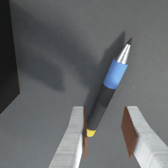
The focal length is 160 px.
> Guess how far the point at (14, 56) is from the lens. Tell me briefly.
Looks like 12.7 centimeters.
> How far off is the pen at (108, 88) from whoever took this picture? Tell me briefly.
I'd estimate 11.9 centimeters.
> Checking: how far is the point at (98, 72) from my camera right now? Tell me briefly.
12.6 centimeters or so.
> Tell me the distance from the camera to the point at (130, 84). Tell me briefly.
The depth is 12.7 centimeters.
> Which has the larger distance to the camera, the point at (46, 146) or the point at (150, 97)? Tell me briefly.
The point at (46, 146) is farther.
